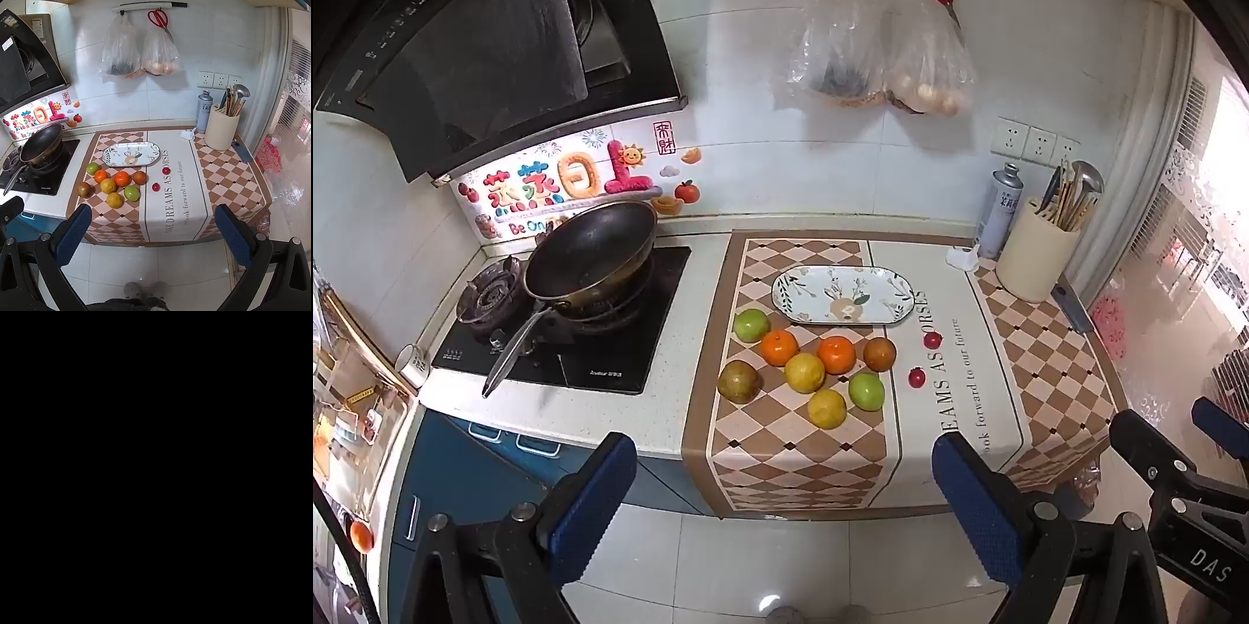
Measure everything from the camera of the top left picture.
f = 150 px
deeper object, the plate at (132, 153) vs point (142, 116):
Point (142, 116)
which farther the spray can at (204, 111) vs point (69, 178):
The spray can at (204, 111)
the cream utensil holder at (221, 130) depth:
0.637 m
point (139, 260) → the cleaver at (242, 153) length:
1.085 m
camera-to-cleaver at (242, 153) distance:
0.694 m
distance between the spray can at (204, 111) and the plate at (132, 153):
0.435 m
